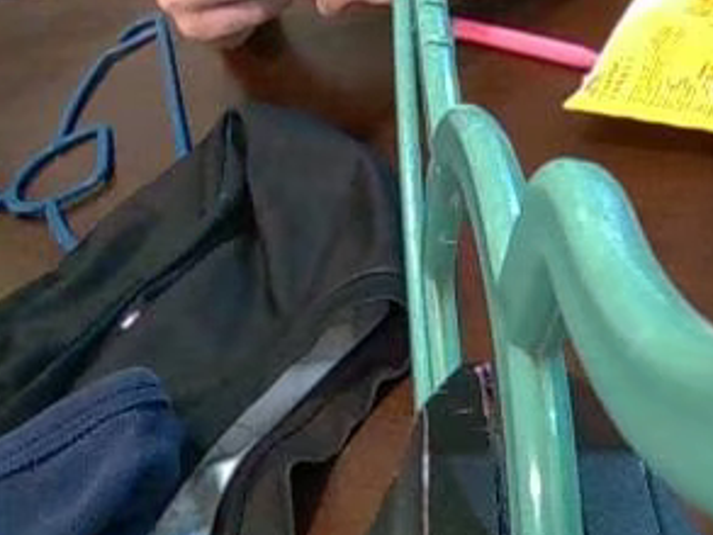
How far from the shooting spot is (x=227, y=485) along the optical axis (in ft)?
1.03

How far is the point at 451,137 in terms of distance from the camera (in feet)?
0.34

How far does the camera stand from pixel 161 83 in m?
0.62

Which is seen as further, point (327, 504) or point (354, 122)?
point (354, 122)

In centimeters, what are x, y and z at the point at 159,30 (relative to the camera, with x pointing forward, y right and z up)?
(68.5, -13.3, 16.2)

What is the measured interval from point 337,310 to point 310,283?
0.148 feet

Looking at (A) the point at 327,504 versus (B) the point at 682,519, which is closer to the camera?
(B) the point at 682,519

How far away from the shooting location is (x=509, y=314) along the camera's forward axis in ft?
0.25

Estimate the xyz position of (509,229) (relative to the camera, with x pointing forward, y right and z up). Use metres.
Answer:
(0.078, 0.012, 0.003)

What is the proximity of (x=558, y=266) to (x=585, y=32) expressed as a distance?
0.42m

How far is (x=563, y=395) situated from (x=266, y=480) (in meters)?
0.24

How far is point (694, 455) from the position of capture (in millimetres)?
51

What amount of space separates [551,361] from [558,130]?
0.34 meters

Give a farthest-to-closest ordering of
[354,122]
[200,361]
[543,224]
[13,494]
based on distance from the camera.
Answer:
[354,122] → [200,361] → [13,494] → [543,224]

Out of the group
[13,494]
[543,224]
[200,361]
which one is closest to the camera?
[543,224]

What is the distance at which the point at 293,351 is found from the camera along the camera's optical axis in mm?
337

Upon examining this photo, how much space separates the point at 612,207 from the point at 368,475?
25.3 cm

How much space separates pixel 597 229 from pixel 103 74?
65.2cm

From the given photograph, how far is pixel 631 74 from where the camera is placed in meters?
0.39

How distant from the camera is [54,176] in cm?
58.3

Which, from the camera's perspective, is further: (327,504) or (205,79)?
(205,79)

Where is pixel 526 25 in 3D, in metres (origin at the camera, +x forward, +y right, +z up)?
(0.483, 0.084, 0.120)

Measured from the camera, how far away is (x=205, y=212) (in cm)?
42.6
